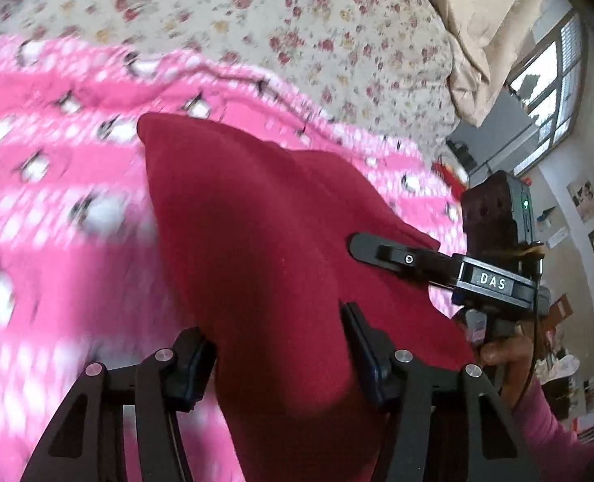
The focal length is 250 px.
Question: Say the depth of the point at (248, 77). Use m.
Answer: 0.300 m.

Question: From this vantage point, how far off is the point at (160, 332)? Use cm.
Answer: 14.1 cm.

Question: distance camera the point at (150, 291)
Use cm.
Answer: 15.1 cm.

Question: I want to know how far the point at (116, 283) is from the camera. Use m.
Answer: 0.139 m.

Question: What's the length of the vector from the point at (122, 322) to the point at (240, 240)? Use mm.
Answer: 108 mm.

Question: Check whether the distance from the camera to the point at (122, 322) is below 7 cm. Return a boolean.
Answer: False

